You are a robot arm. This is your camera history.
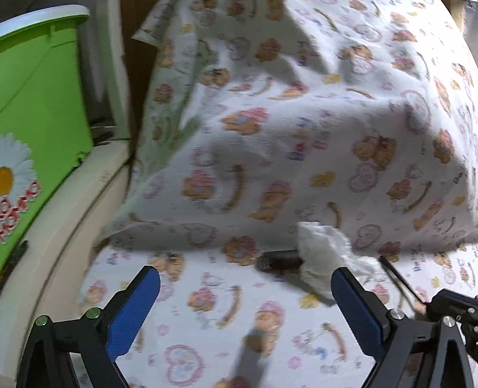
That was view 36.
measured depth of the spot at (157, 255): 20 centimeters
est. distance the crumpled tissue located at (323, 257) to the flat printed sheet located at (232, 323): 9 centimeters
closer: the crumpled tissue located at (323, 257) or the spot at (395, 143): the spot at (395, 143)
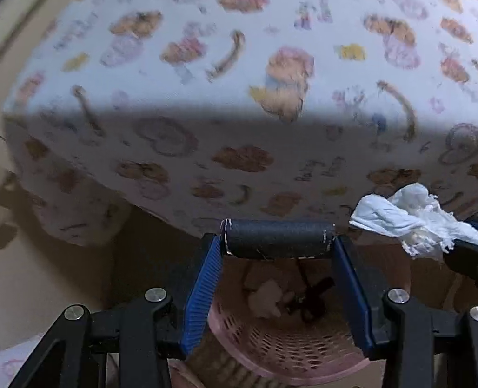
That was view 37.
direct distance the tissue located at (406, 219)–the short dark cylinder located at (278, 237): 6 centimeters
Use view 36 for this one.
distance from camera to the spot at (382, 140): 12 centimeters
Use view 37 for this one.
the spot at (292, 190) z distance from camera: 20 centimeters
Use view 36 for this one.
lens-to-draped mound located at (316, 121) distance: 13 centimeters
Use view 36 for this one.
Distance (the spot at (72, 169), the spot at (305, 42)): 39 centimeters
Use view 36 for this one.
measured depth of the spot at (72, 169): 29 centimeters
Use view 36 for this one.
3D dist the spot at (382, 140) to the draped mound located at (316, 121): 5 centimeters
